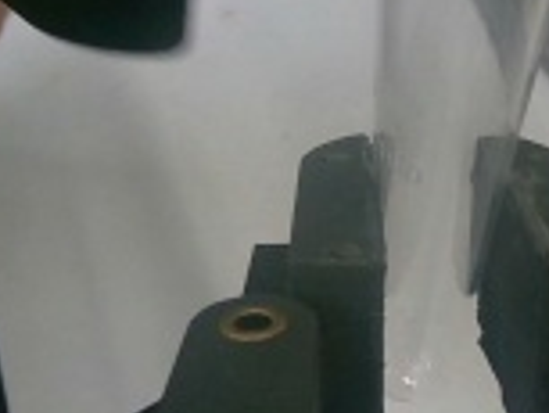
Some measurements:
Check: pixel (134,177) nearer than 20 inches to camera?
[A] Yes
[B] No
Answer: [A]
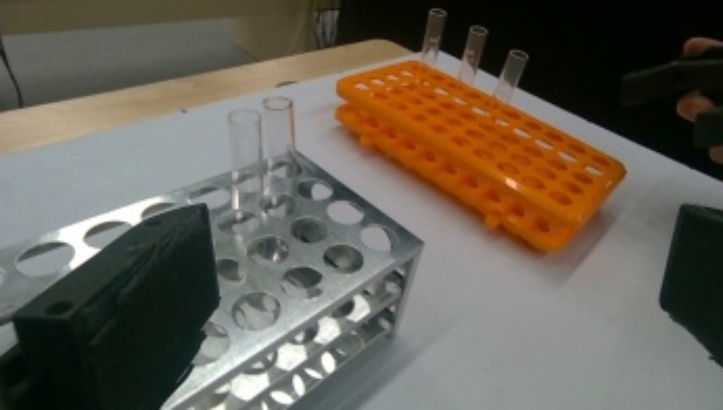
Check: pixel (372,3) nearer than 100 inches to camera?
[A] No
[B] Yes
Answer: [B]
